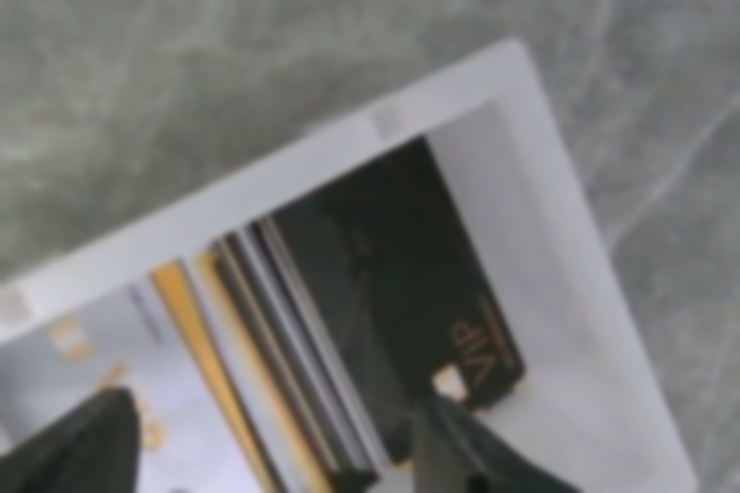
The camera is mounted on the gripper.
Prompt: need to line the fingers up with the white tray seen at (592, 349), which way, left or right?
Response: Right, no doubt.

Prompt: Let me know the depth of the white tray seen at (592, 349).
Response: Its depth is about 8.4 inches.

